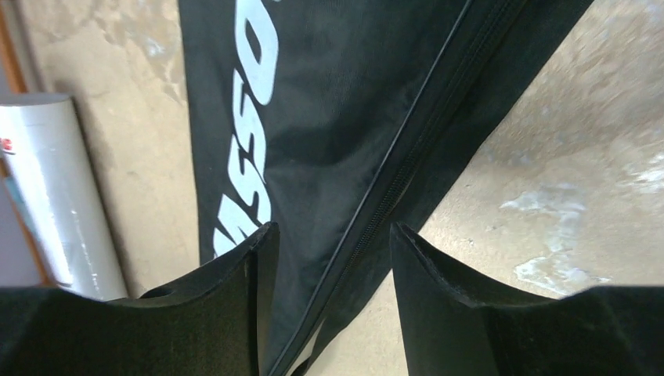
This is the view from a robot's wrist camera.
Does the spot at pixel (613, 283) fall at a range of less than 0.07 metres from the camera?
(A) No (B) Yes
A

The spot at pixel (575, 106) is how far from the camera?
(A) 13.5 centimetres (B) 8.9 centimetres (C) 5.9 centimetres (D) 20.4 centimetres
A

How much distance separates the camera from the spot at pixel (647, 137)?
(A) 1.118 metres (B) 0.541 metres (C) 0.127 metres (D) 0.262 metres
C

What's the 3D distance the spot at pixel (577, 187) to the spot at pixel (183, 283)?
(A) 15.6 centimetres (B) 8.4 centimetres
A

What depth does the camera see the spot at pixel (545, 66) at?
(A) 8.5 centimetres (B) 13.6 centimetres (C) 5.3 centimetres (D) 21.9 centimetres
B

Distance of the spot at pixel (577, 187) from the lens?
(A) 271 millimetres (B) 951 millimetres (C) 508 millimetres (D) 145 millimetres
D

